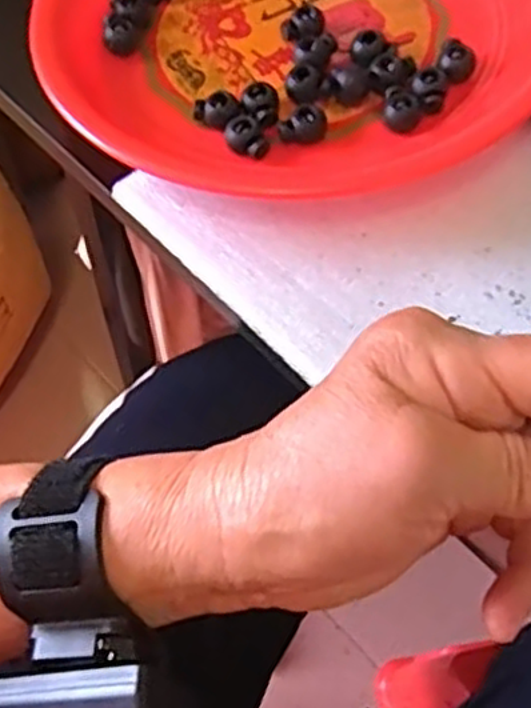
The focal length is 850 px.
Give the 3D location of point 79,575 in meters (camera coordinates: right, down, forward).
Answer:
(-0.055, 0.066, 0.246)

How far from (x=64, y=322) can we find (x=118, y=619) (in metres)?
0.95

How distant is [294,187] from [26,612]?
0.640 ft

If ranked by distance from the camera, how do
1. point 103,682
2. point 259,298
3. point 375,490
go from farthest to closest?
point 259,298 > point 103,682 > point 375,490

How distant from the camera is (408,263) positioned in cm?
33.6

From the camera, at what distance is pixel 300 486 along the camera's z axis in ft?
0.75

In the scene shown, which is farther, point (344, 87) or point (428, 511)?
point (344, 87)

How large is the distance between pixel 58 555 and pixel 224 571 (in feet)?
0.16

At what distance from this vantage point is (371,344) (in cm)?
24.0

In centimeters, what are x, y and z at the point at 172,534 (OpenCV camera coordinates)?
(-2.7, 5.2, 24.4)

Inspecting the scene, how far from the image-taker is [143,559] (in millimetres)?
247

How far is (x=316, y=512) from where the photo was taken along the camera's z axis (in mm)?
226

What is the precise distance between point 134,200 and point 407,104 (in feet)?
0.38

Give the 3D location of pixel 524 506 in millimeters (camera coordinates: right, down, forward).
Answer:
(70, 41, 233)

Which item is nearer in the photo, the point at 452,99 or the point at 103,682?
the point at 103,682

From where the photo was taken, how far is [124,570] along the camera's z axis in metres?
0.25

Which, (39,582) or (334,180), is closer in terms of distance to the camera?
(39,582)

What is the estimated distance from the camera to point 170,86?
38.1cm

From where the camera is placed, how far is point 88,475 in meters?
0.26

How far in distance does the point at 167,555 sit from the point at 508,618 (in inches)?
3.94

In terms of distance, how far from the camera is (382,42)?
36.6 centimetres

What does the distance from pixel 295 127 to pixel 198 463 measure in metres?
0.16

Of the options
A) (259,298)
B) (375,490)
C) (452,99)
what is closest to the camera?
(375,490)
